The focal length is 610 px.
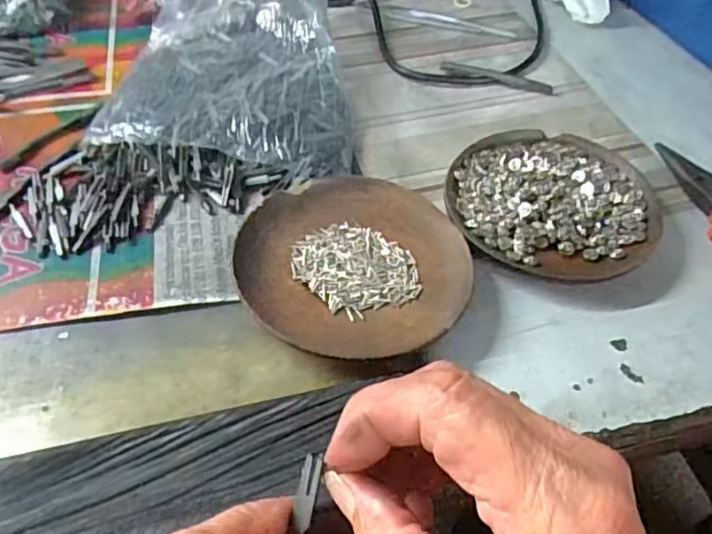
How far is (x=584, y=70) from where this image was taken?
45.2 cm

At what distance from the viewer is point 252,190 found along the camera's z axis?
0.35 meters

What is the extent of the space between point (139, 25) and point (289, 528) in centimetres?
41.8

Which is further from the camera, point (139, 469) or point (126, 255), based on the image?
point (126, 255)

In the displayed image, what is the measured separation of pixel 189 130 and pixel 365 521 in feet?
0.86

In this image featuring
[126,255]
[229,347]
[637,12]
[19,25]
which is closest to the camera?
[229,347]

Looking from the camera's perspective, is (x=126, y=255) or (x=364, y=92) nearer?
(x=126, y=255)

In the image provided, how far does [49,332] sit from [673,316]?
303 millimetres

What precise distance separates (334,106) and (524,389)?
0.21 m

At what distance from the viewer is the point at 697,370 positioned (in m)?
0.29

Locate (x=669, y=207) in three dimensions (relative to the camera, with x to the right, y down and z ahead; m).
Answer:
(0.182, -0.035, 0.355)

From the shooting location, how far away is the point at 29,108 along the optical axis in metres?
0.40

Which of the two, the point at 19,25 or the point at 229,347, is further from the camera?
the point at 19,25

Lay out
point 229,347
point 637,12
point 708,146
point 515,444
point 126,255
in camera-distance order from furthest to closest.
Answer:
1. point 637,12
2. point 708,146
3. point 126,255
4. point 229,347
5. point 515,444

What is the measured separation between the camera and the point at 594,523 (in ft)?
0.42

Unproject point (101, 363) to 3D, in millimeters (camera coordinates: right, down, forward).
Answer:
(-115, 44, 277)

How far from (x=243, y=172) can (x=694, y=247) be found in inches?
10.02

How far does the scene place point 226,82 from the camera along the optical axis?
386 mm

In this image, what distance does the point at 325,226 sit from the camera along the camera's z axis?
325mm

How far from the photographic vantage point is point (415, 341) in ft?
0.90

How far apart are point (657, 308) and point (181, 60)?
322 millimetres

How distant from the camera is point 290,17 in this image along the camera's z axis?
0.41 metres

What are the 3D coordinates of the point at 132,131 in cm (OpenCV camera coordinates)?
(-13.1, -8.0, 35.9)
